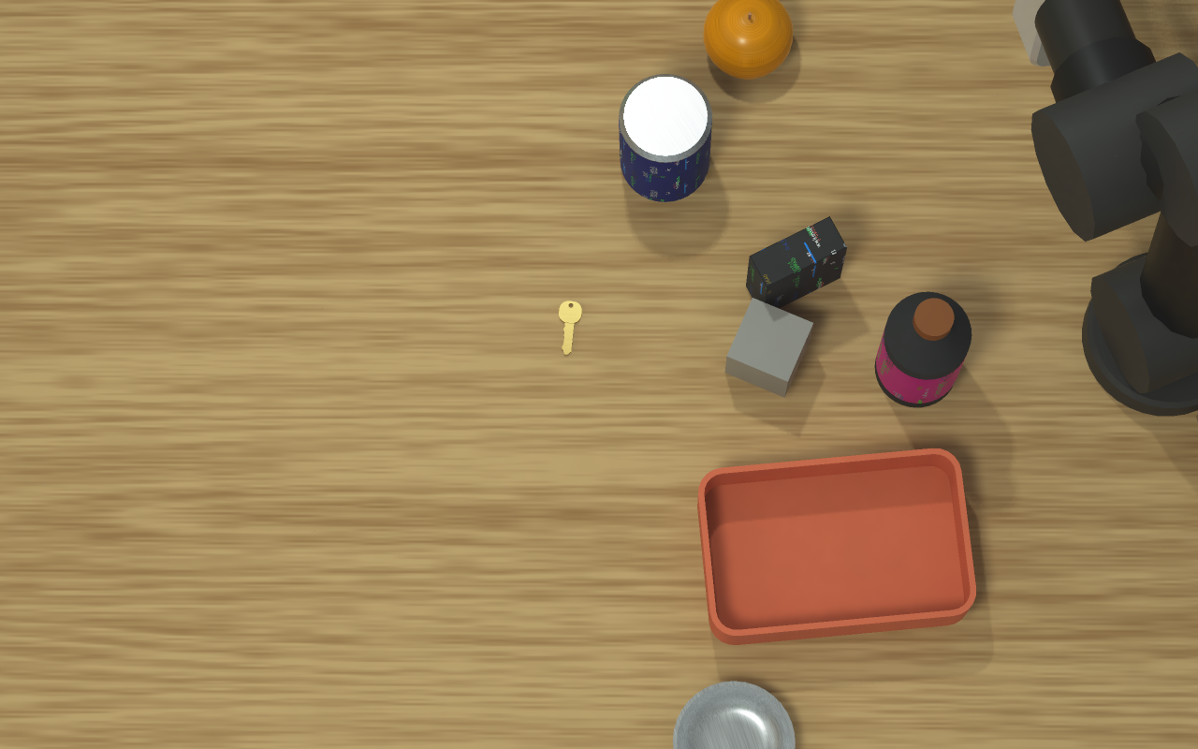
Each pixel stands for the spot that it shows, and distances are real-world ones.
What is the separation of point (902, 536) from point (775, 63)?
40.1 cm

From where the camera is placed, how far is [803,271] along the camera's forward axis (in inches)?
87.49

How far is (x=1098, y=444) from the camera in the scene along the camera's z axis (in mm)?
2266

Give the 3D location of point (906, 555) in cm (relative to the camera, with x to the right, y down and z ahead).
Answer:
(24.4, 14.4, 224.3)

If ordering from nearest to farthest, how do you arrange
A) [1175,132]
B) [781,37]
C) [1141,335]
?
[1175,132]
[1141,335]
[781,37]

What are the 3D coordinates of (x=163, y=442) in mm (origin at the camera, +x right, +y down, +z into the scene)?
(-352, 55, 2280)

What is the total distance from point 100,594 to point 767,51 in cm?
69.3

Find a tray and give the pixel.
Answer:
[835,546]

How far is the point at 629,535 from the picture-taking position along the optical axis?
2254 mm

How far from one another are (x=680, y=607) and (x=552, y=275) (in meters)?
0.293

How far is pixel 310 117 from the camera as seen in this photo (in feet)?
7.700

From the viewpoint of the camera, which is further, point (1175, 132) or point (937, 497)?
point (937, 497)

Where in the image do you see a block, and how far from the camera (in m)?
(768,347), 2.236 m

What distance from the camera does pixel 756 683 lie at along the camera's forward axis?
2.222 meters

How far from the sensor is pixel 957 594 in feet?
7.330

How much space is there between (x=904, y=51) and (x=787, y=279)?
0.257 meters

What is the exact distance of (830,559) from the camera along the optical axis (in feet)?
7.359

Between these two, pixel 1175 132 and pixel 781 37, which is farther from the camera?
pixel 781 37

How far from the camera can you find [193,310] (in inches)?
90.83
